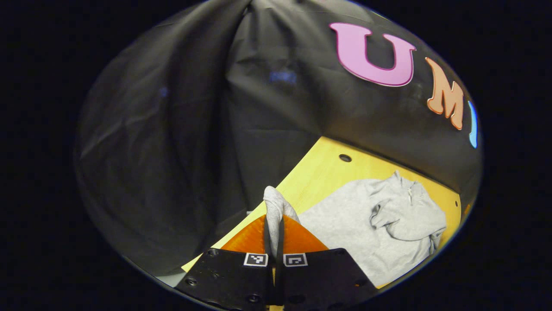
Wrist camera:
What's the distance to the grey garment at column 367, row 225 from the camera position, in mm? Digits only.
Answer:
220
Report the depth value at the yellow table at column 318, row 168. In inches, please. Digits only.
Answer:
16.6
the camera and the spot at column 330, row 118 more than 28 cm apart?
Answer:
Yes
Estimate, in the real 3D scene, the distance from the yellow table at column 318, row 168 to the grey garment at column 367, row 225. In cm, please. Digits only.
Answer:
24.9
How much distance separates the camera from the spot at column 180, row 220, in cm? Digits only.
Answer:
40.5
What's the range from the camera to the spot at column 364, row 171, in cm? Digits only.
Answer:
41.0
